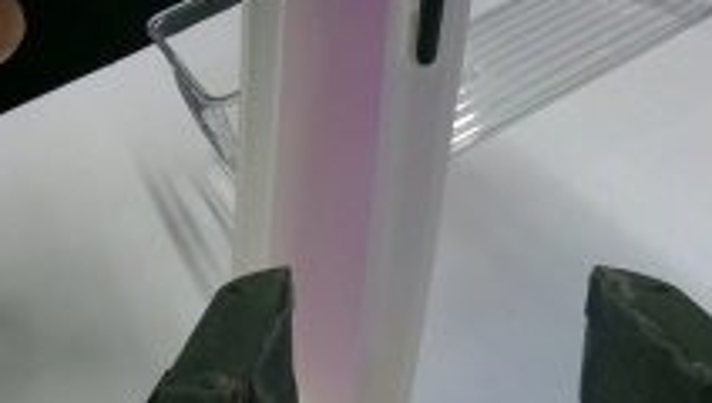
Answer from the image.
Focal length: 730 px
* **sensor-to-spot at pixel (139,256) distance:** 32.9 cm
* **depth margin the spot at pixel (11,277) over the spot at pixel (636,213):** 7.3 cm
* **depth of the spot at pixel (623,340):** 8.7 cm
* **distance the spot at pixel (623,340) to the spot at pixel (562,196):** 20.5 cm
* **the spot at pixel (199,394)/the spot at pixel (508,223) closer to camera:** the spot at pixel (199,394)
* **the spot at pixel (562,196) depth estimate:** 28.5 cm
